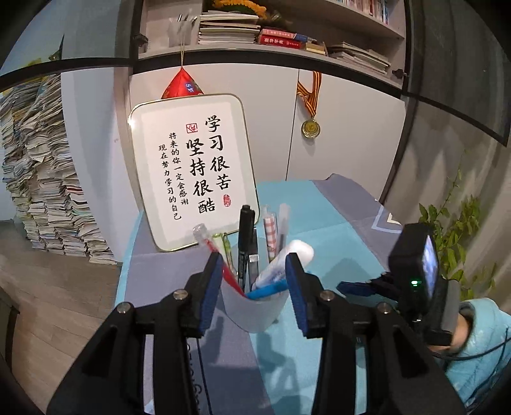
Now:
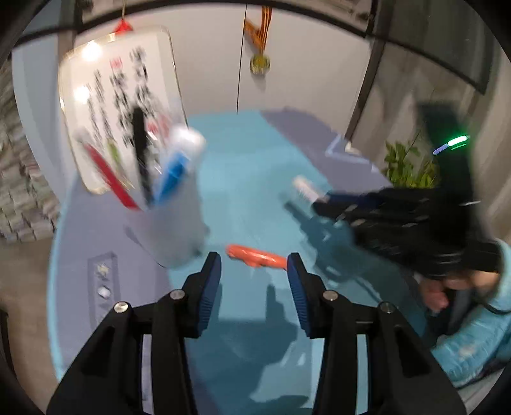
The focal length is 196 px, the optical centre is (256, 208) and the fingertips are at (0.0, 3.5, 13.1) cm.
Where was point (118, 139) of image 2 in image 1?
[194, 207]
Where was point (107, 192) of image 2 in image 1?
[177, 254]
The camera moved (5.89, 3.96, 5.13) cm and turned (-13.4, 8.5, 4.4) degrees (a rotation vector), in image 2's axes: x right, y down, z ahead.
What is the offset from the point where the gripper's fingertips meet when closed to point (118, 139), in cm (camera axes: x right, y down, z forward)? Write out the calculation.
Match in image 1: (194, 207)
Lens distortion: too large to triangulate
Depth ≈ 22.3 cm
Right of the camera ≈ -20.4 cm
Down from the camera ≈ -10.1 cm
Offset = (right, down, depth) − fingertips = (-20.4, -10.1, 22.3) − (0.0, 3.5, 13.1) = (-20.4, -13.6, 9.2) cm
Between the fingers? no
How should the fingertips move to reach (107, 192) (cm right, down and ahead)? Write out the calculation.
Match in image 1: (177, 254)
Lens distortion: too large to triangulate
Depth ≈ 22.9 cm
Right of the camera ≈ -22.2 cm
Down from the camera ≈ -2.3 cm
Offset = (right, down, depth) − fingertips = (-22.2, -2.3, 22.9) − (0.0, 3.5, 13.1) = (-22.2, -5.8, 9.8) cm
Between the fingers? no
